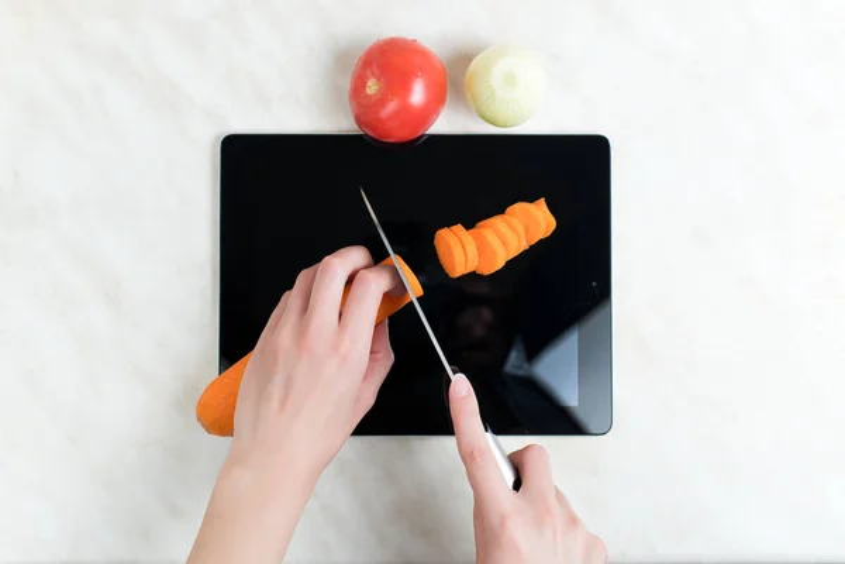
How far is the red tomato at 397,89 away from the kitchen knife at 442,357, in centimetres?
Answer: 15.9 centimetres.
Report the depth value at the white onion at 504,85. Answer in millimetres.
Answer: 599 millimetres.
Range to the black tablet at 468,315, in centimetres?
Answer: 62.9 centimetres.
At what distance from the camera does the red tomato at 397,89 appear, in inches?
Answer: 23.1 inches.
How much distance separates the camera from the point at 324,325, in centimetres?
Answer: 53.7 centimetres.
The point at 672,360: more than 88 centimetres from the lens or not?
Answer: No.
